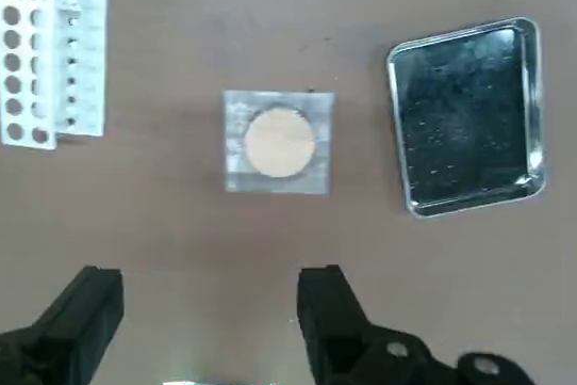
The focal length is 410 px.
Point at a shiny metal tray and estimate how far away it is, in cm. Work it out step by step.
Location: (464, 86)
Edge pixels: (460, 31), (483, 205)
Span in the image = sqrt((483 - 460)^2 + (205 - 31)^2) = 176 px
Physical span ≈ 26.4 cm
Depth = focal length * physical span / span in the image = 410 * 26.4 / 176 = 61.5 cm
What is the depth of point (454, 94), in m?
0.593
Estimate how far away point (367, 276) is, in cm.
66.8
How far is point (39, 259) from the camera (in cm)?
68.1
